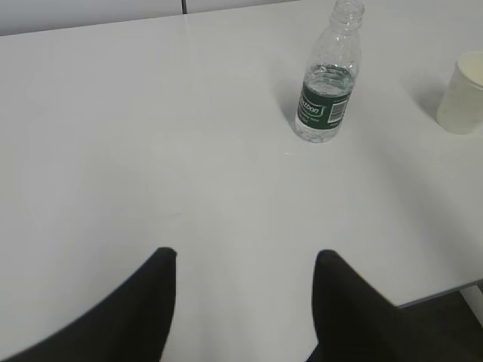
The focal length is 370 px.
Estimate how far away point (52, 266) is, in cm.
37.3
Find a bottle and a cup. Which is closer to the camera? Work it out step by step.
Bottle: pixel (327, 83), depth: about 40.4 cm
Cup: pixel (463, 93), depth: about 44.8 cm
Compare the depths: 40.4 < 44.8
Closer to the camera: bottle
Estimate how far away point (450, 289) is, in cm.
36.0
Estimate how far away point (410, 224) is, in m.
0.405
